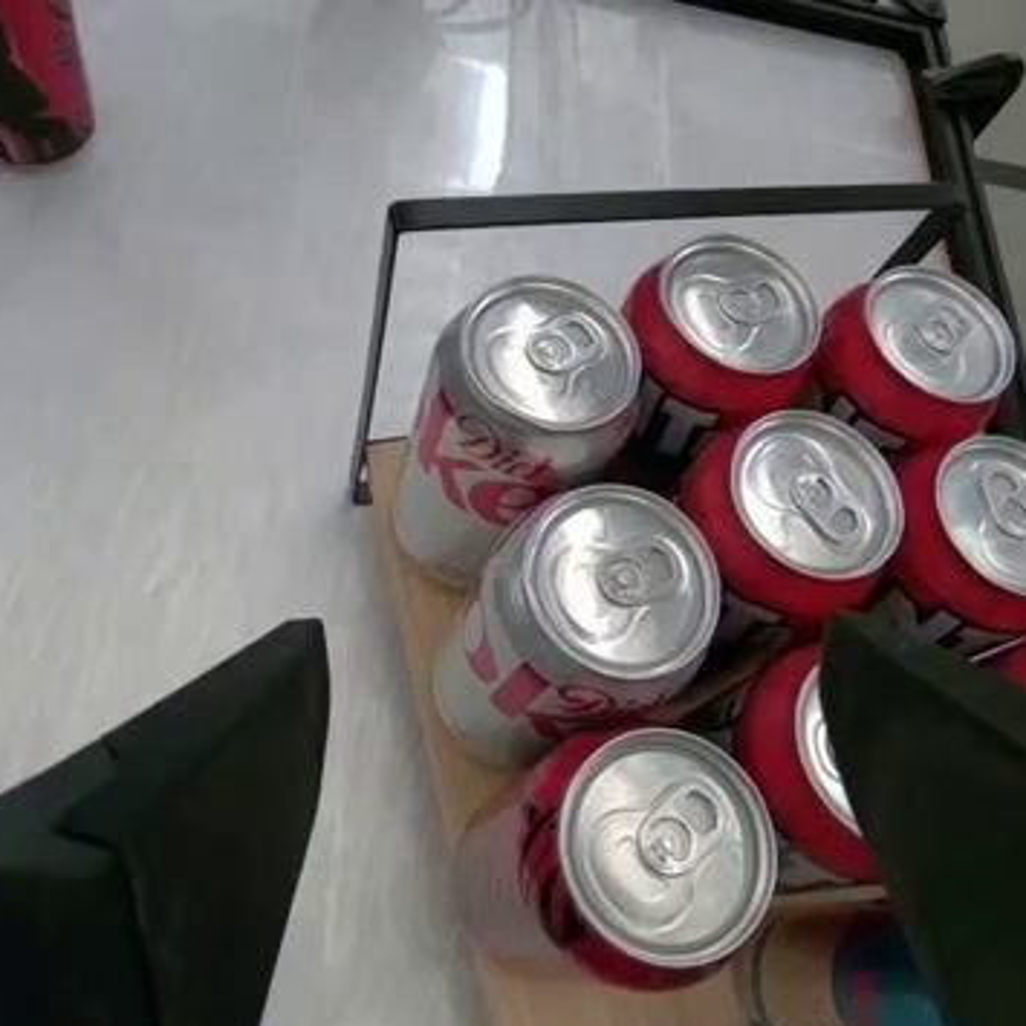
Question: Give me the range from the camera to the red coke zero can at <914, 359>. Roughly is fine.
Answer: The red coke zero can at <914, 359> sits about 12 inches away.

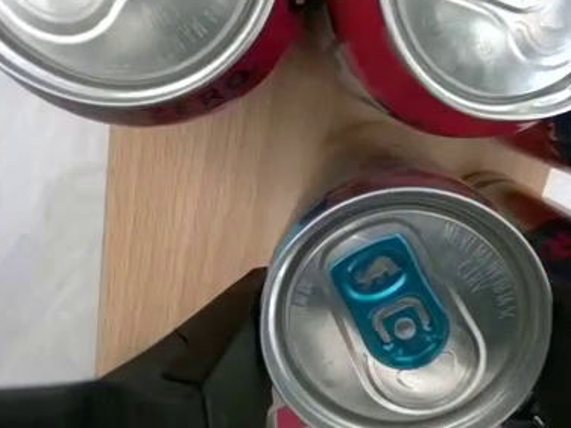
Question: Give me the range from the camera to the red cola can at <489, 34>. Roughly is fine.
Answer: The red cola can at <489, 34> sits about 4 inches away.

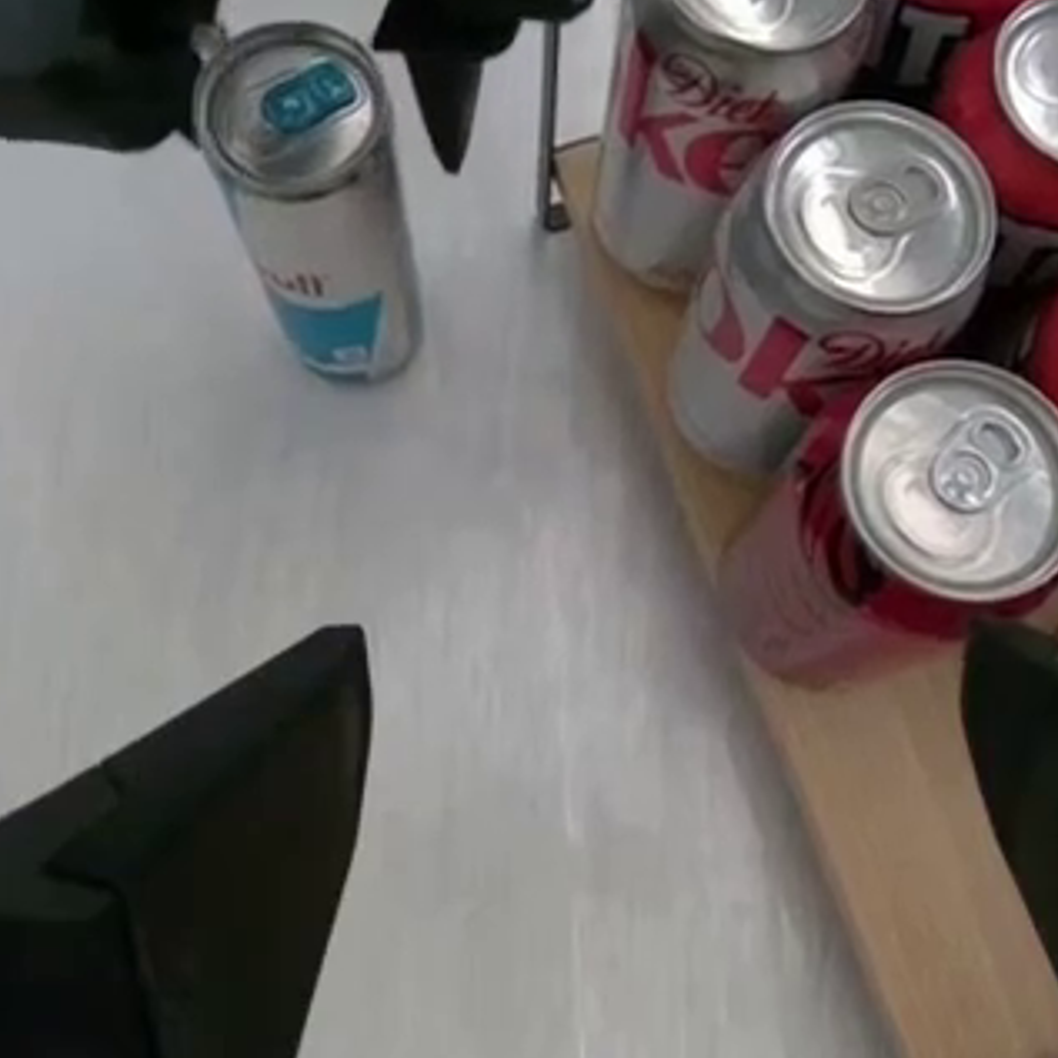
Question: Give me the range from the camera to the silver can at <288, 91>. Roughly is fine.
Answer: The silver can at <288, 91> sits about 11 inches away.

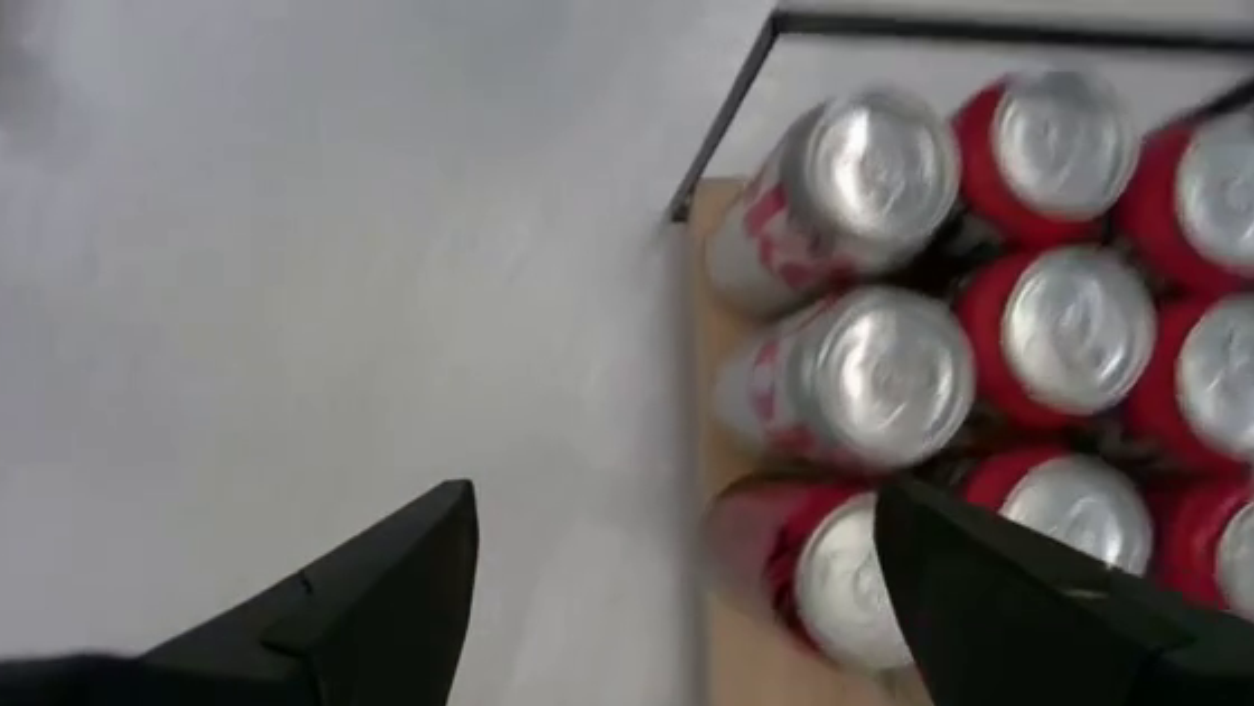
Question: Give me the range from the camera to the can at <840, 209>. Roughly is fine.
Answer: The can at <840, 209> sits about 10 inches away.

